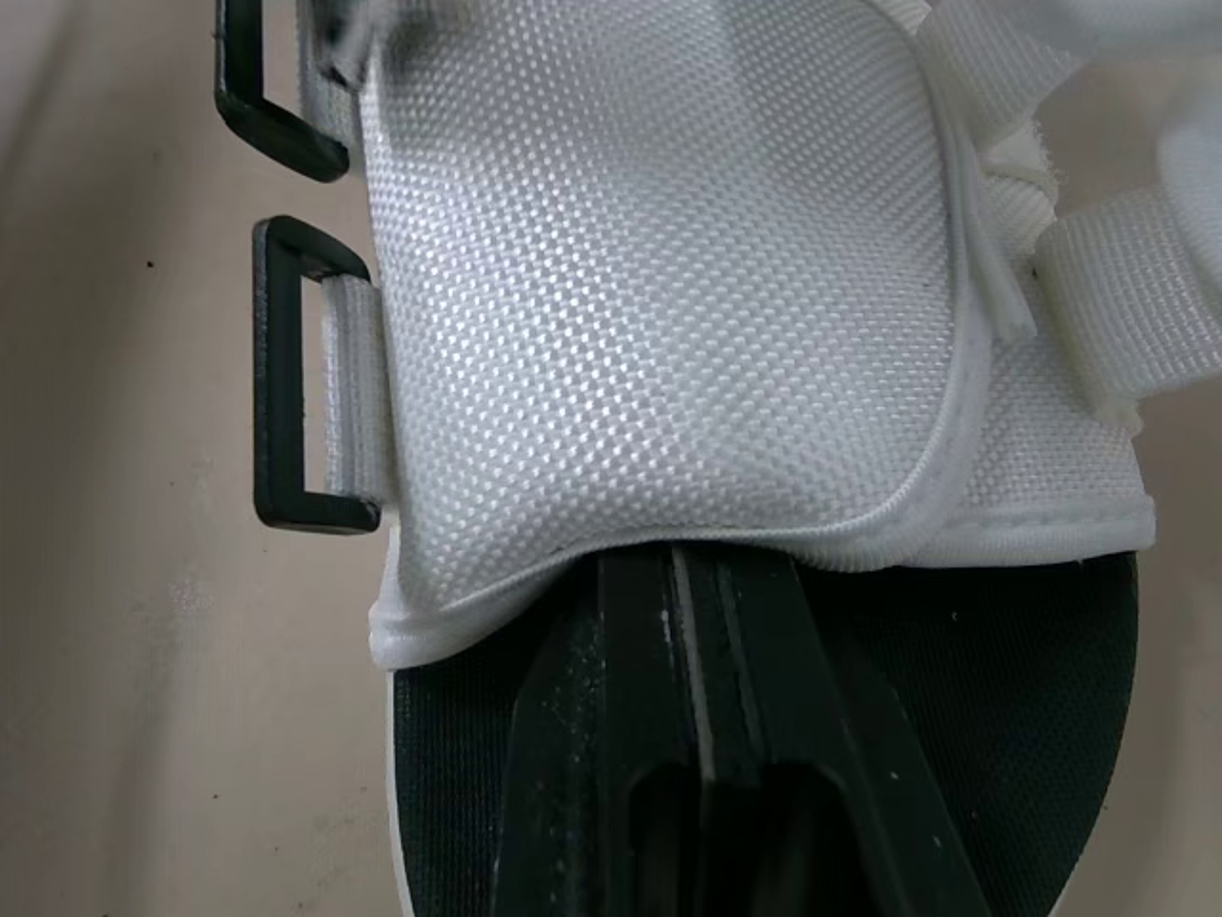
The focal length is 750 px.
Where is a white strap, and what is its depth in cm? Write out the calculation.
Location: (354, 342)
Endpoints: (355, 277), (362, 497)
Size in the image = sqrt((362 - 355)^2 + (497 - 277)^2) = 220 px
Real size: about 2.6 cm
Depth = focal length * real size / size in the image = 750 * 2.6 / 220 = 8.9 cm
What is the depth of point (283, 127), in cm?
8.1
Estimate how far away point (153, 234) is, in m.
0.138
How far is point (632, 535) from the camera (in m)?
0.069
